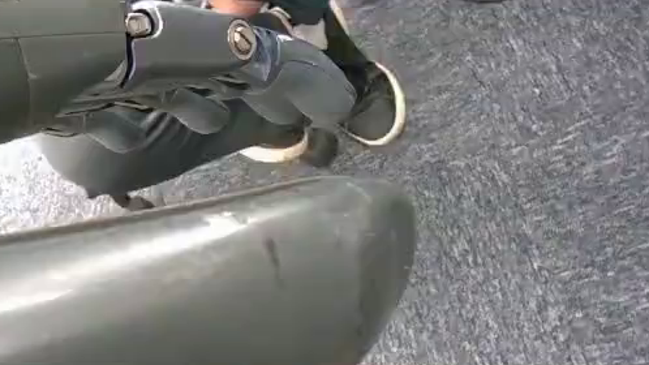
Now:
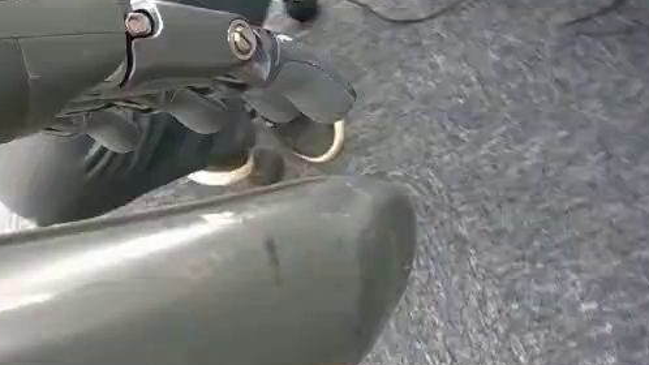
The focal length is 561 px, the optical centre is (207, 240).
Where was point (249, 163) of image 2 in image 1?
[303, 142]
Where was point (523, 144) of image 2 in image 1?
[603, 141]
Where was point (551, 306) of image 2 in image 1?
[620, 319]
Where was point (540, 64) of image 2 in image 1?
[630, 55]
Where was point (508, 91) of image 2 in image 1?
[591, 84]
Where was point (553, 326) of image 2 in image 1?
[620, 340]
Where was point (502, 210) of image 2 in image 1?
[573, 211]
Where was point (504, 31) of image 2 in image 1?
[593, 18]
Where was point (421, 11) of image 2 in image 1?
out of view
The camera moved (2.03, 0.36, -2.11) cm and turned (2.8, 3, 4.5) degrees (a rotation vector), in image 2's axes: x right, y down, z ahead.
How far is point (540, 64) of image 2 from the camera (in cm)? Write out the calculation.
In image 1: (630, 55)
Lens distortion: too large to triangulate
Depth by eye ≈ 68.0 cm
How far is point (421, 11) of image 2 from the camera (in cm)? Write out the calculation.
In image 1: out of view, so can't triangulate
Depth by eye ≈ 81.6 cm
